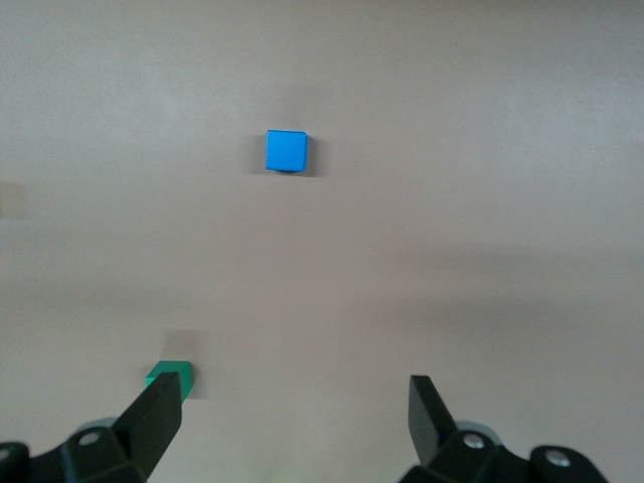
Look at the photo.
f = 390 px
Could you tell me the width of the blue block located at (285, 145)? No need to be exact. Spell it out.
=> Forty-nine millimetres
